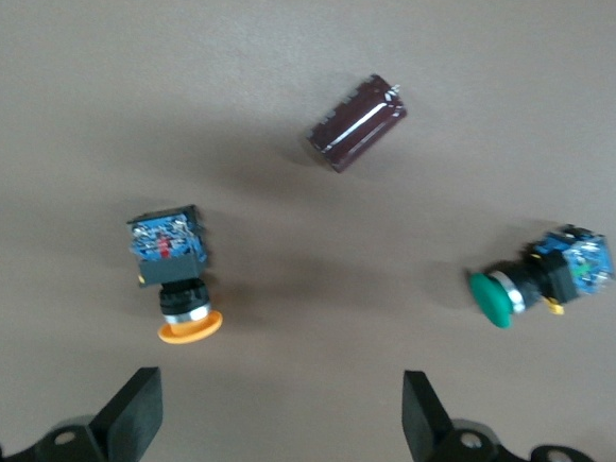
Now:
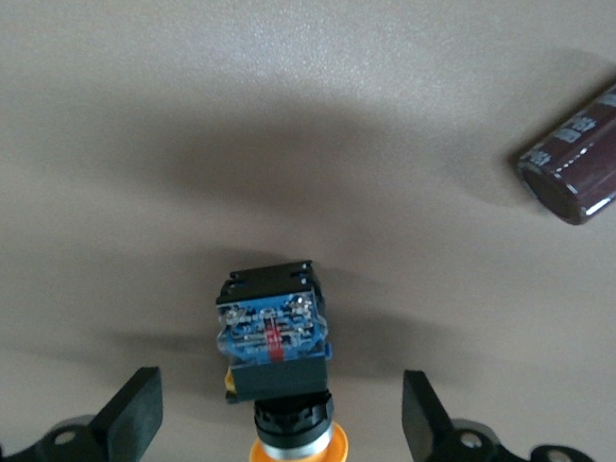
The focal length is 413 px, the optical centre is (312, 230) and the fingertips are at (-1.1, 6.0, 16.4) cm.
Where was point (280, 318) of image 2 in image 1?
[165, 232]
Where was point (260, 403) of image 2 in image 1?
[161, 290]
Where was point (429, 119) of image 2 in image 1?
[255, 115]
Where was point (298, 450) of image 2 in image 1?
[185, 315]
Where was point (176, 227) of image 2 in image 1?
[108, 184]
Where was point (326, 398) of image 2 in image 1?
[200, 285]
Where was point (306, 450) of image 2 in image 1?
[189, 316]
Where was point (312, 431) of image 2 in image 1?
[192, 304]
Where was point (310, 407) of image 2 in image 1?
[189, 289]
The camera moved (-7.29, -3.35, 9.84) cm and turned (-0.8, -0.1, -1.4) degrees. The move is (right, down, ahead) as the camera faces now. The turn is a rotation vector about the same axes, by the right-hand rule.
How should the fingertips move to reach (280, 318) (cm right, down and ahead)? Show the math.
Match in image 1: (165, 232)
Lens distortion: small
Corrected for the turn = (165, 232) rotated by (0.8, 0.1, 1.4) degrees = (166, 223)
Parallax in x = 166 − 280 = -114 px
Pixels from centre = 166 − 312 = -146 px
Depth = (focal length × move right − pixels from centre × move ahead) ÷ parallax = (413 × (-7.29) − (-146) × 9.84) ÷ (-114) = (-3010.77 − (-1436.64)) ÷ (-114) = -1574.13 ÷ (-114) = 13.8 cm
Right of the camera = (x − centre x) × depth ÷ focal length = (280 − 312) × 13.8 ÷ 413 = -1.1 cm
Down from the camera = (y − centre y) × depth ÷ focal length = (318 − 230) × 13.8 ÷ 413 = 2.9 cm
Offset = (right, down, depth) − fingertips = (-1.1, 2.9, 13.8) − (-1.1, 6.0, 16.4) = (0.0, -3.1, -2.6) cm
Between the fingers? no
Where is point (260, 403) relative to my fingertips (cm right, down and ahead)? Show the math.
Match in image 1: (161, 290)
Lens distortion: small
Corrected for the turn = (161, 290) rotated by (0.8, 0.1, 1.4) degrees = (161, 280)
Parallax in y = 280 − 403 = -123 px
Pixels from centre = 280 − 230 = 50 px
Depth = (focal length × move down − pixels from centre × move ahead) ÷ parallax = (413 × (-3.35) − 50 × 9.84) ÷ (-123) = (-1383.55 − 492) ÷ (-123) = -1875.55 ÷ (-123) = 15.2 cm
Right of the camera = (x − centre x) × depth ÷ focal length = (260 − 312) × 15.2 ÷ 413 = -1.9 cm
Down from the camera = (y − centre y) × depth ÷ focal length = (403 − 230) × 15.2 ÷ 413 = 6.4 cm
Offset = (right, down, depth) − fingertips = (-1.9, 6.4, 15.2) − (-1.1, 6.0, 16.4) = (-0.8, 0.4, -1.2) cm
Between the fingers? yes
